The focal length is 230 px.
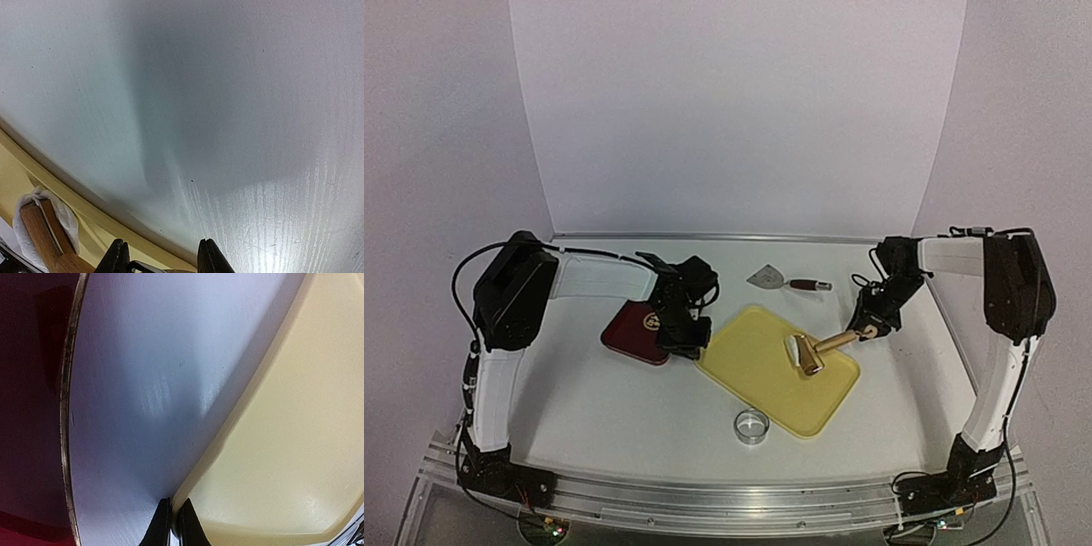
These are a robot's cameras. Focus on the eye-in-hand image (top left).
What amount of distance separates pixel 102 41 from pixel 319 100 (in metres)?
0.089

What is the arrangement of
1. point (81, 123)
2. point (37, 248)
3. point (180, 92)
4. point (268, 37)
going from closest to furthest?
point (268, 37) → point (180, 92) → point (81, 123) → point (37, 248)

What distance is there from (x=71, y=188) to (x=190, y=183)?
97 mm

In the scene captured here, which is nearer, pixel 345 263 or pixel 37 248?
pixel 345 263

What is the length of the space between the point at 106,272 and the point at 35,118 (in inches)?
4.47

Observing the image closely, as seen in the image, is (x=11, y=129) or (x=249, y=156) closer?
(x=249, y=156)

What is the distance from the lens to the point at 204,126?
9.0cm

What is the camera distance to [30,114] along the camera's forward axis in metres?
0.127

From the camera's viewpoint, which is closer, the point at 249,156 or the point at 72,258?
the point at 249,156

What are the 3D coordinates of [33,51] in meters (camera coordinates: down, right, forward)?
(-0.048, -0.083, 0.101)

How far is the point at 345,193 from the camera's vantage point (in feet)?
0.268

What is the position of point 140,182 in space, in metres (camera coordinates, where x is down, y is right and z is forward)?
(0.025, -0.022, 0.119)

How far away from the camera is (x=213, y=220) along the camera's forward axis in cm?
11.5

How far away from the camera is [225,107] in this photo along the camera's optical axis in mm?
84

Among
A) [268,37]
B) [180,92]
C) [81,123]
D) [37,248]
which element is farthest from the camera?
[37,248]

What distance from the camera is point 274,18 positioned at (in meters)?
0.063

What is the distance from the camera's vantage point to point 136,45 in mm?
83

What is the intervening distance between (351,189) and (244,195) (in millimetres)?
51

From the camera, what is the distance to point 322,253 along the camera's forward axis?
0.102 metres

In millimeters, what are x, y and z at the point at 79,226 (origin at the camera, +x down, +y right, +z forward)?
(78, -88, 171)

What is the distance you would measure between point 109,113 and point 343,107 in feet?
0.328

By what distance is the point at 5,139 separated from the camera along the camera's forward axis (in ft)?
0.491

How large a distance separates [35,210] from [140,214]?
0.290 ft
